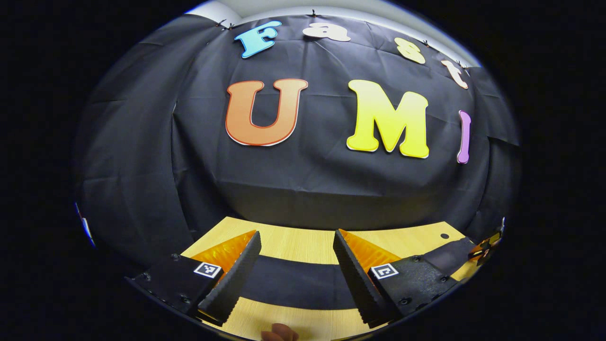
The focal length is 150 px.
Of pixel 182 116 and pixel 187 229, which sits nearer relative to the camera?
pixel 182 116

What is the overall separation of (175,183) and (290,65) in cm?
71.4

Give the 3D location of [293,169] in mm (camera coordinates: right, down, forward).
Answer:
(-24, -13, 465)

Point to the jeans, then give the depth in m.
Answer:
[293,284], 0.291 m

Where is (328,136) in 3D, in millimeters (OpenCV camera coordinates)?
(81, -127, 442)

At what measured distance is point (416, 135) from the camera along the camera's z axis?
16.42 inches

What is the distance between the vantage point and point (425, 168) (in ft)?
1.433

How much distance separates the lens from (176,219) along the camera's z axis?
502mm

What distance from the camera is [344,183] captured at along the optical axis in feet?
1.526

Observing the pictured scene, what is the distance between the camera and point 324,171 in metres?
0.460

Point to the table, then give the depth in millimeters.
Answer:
(303,244), 446 millimeters

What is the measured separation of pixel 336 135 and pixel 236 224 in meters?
0.508

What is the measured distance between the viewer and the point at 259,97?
43.6 centimetres

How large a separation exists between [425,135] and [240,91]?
0.706 metres

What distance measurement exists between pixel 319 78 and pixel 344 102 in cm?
13.3

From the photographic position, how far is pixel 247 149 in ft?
1.514

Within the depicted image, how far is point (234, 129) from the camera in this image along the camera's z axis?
45.2 centimetres
